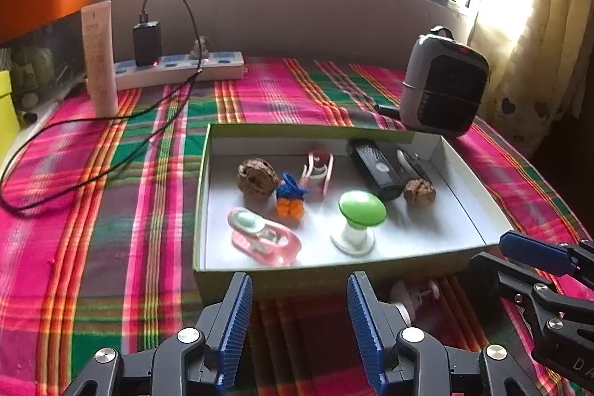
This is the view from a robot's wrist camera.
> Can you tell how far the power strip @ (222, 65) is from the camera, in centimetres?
38 centimetres from the camera.
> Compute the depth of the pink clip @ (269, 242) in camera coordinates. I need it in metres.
About 0.17 metres.
